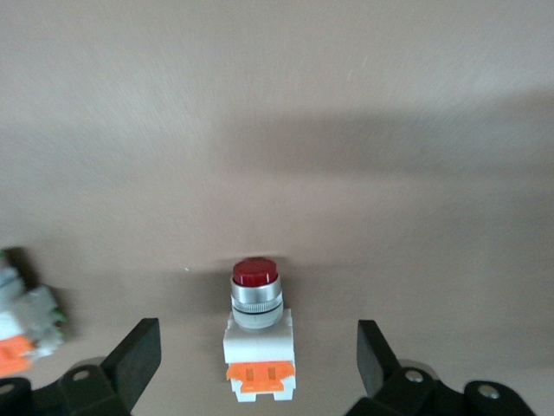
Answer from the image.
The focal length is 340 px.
What's the z-distance of the red button at pixel (x=254, y=272) from the camera?
(A) 2in (B) 4in (C) 1in (D) 7in
Answer: D
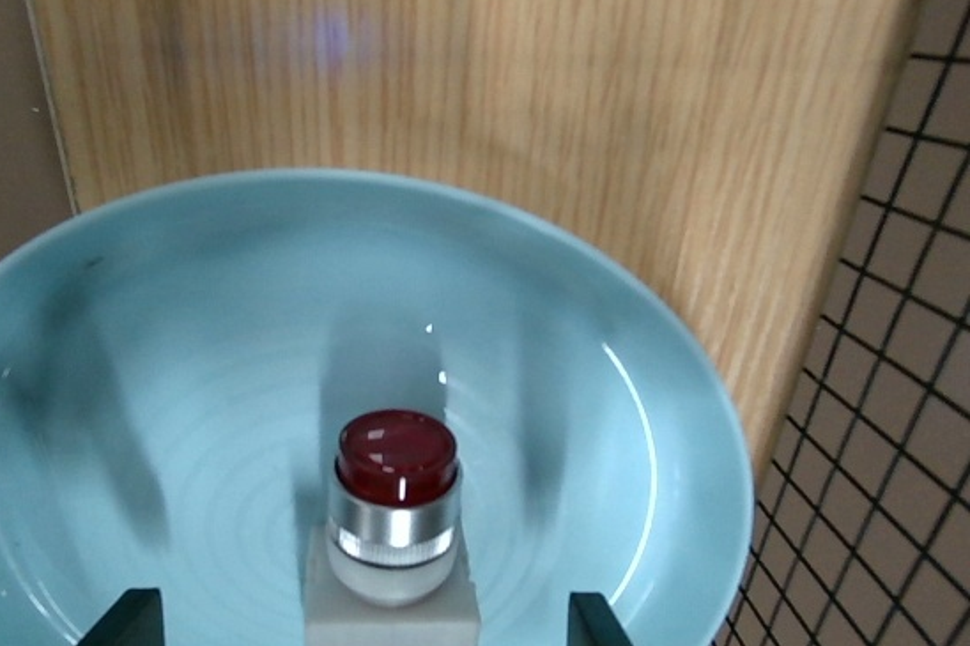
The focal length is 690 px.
What's the z-distance of the plate at pixel (x=114, y=420) from the camera?
(A) 3in (B) 6in (C) 2in
Answer: B
